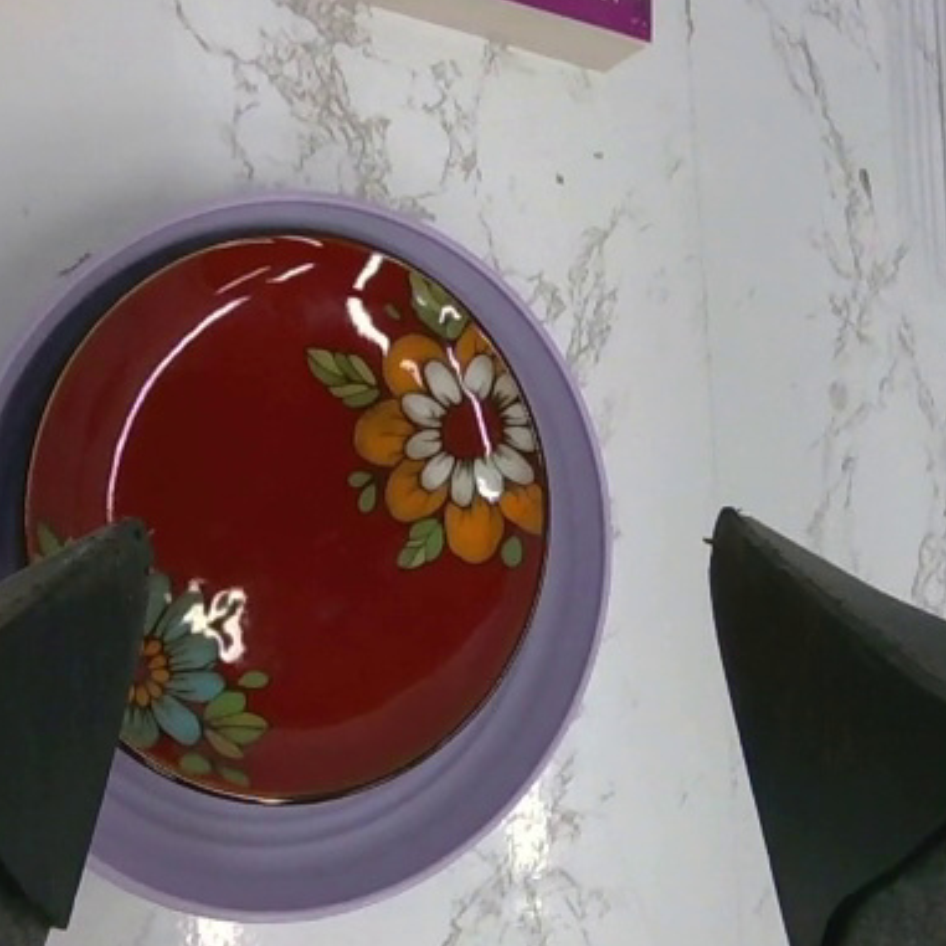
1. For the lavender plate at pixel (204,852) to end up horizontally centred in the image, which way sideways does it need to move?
right
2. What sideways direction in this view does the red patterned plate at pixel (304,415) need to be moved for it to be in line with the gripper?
right
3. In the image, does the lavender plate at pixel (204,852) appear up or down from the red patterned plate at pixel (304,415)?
down
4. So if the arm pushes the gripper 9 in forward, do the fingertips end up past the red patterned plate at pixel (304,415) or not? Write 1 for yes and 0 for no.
1
